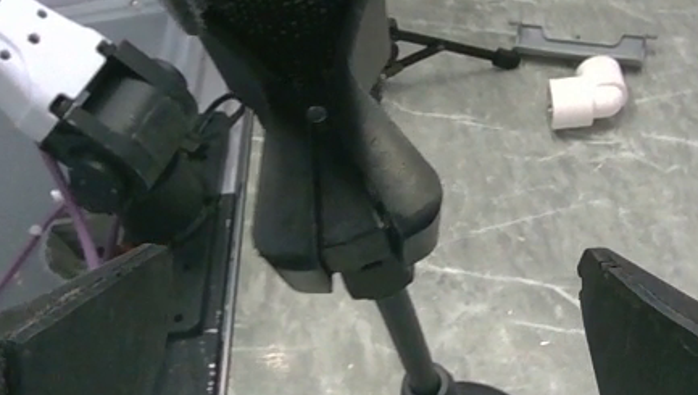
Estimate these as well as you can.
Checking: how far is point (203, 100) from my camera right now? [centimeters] 61.9
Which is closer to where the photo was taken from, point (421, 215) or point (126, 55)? point (421, 215)
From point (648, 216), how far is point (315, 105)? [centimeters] 38.4
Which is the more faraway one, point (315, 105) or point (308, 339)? point (308, 339)
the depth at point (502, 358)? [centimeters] 43.0
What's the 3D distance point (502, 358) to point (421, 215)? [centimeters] 31.9
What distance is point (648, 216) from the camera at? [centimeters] 46.3
